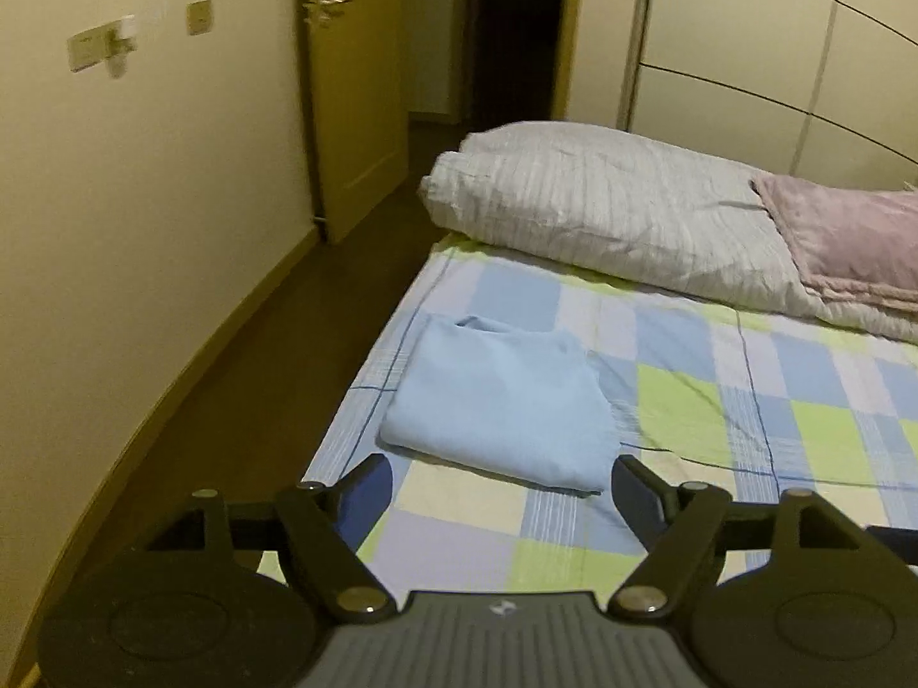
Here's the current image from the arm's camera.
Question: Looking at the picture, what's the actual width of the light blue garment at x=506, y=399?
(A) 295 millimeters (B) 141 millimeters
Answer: A

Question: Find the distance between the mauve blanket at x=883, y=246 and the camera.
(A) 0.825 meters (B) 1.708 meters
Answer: A

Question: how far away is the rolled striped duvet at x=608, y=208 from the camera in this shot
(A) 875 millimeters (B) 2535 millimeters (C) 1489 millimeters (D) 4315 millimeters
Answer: A

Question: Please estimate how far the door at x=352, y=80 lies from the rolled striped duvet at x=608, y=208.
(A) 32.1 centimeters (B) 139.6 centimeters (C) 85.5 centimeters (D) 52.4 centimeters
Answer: B

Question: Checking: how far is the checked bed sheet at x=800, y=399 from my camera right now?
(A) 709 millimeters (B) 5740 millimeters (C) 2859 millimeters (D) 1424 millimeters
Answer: A

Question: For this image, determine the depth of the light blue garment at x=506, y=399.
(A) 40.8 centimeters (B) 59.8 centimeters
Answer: B

